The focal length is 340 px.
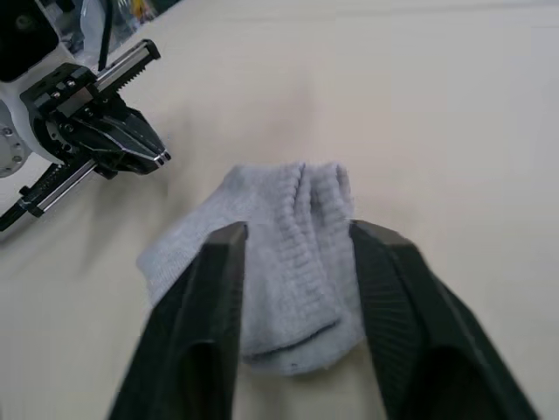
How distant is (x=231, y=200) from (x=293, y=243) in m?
0.051

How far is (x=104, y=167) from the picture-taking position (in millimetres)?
204

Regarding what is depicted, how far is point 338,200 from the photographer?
5.01 inches

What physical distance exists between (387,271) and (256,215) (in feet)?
0.250

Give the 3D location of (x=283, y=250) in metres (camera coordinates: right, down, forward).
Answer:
(0.001, 0.015, 0.123)

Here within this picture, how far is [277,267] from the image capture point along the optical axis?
0.121m

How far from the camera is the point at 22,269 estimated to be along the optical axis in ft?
0.923

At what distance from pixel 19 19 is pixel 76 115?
50 mm

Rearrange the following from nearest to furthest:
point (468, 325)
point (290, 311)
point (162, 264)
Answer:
point (468, 325), point (290, 311), point (162, 264)

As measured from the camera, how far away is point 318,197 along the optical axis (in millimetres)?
131

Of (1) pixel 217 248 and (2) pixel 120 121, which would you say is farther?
(2) pixel 120 121

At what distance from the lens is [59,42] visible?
0.600ft

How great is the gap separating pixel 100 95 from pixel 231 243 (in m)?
0.161

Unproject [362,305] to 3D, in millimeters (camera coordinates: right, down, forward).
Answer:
(22, 26, 88)

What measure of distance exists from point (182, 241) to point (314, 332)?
0.079 meters

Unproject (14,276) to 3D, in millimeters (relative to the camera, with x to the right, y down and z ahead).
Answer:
(-221, 57, 280)

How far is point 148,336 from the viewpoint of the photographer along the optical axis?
6.2 centimetres

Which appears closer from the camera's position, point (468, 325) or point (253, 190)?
point (468, 325)

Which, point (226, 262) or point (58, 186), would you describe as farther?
point (58, 186)

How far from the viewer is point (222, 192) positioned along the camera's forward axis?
0.565 feet

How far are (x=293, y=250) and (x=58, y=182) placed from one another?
0.157 metres

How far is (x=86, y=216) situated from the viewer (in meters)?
0.291

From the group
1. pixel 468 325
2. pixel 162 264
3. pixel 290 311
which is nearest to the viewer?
pixel 468 325
